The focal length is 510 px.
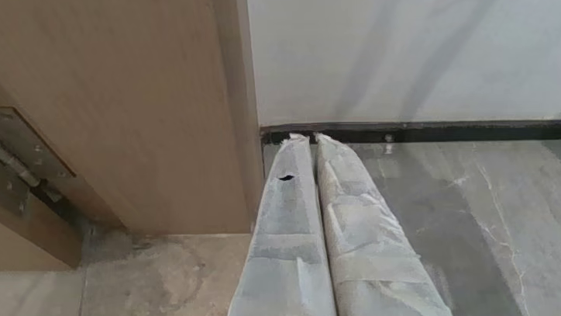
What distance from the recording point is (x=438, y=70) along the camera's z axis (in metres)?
0.665

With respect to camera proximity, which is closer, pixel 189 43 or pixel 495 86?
pixel 189 43

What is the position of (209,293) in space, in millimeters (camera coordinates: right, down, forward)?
(-101, 192, 705)

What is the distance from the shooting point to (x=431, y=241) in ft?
2.447

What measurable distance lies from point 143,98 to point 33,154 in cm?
18.8

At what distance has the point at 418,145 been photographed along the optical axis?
81.9cm

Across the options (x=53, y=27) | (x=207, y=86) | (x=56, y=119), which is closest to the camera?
(x=53, y=27)

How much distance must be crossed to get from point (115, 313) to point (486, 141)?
62.5 cm

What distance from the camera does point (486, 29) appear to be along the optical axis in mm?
592

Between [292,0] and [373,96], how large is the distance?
0.226 m

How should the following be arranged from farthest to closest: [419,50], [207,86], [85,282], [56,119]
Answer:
[85,282]
[419,50]
[56,119]
[207,86]

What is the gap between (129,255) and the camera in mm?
724

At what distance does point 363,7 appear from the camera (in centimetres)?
55.8

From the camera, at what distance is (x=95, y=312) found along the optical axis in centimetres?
68.3

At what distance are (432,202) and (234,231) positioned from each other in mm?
305

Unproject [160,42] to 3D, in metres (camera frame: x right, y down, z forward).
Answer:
(-0.083, -0.079, 0.350)

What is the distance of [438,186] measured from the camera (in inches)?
30.92

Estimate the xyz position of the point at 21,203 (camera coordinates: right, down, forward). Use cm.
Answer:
(-29.0, 5.1, 55.2)

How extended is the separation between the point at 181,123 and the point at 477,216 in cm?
51.0

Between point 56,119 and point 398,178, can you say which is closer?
point 56,119

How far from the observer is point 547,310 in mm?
700

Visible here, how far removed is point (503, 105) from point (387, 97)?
178 mm

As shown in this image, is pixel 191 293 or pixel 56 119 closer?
pixel 56 119
